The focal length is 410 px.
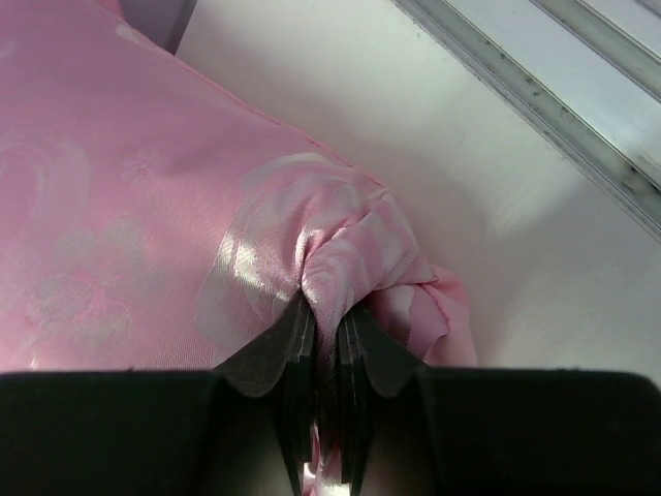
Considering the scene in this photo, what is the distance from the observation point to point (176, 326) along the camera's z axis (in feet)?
0.55

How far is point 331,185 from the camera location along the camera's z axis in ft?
0.49

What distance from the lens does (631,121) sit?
145mm

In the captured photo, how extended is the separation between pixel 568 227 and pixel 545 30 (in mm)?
81

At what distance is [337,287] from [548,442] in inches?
3.40

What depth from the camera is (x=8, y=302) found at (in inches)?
7.41

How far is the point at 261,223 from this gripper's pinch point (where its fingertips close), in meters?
0.04

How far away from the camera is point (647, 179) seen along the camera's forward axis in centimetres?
14.3

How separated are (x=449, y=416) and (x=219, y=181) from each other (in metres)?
0.16

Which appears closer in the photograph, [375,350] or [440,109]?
[375,350]

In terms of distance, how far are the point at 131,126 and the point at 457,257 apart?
0.17 m

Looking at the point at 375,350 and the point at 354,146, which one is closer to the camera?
the point at 375,350

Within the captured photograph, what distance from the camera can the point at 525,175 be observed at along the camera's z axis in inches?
6.59

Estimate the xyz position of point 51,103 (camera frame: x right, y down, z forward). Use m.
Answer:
(-0.144, -0.079, 0.205)

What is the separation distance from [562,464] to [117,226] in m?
0.20

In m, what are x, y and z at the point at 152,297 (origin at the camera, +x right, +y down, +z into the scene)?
(-0.076, 0.018, 0.173)

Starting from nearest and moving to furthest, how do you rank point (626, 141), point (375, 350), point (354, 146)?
point (375, 350)
point (626, 141)
point (354, 146)

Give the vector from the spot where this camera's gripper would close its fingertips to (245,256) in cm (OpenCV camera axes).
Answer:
(-2.9, -1.8, 0.5)

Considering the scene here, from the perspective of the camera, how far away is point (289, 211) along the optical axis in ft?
0.48

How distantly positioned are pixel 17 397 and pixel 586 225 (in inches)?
7.04

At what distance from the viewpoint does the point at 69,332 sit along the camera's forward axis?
0.585 ft

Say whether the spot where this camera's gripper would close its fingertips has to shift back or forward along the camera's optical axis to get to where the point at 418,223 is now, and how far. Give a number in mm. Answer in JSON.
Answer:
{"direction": "forward", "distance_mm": 48}

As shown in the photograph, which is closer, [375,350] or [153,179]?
[375,350]

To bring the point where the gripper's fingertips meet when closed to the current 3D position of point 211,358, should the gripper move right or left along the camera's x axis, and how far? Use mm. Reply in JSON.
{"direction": "left", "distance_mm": 43}

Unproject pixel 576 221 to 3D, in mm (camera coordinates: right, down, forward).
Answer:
(99, -13, 158)

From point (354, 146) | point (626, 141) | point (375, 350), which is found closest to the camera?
point (375, 350)

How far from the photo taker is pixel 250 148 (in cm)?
17.5
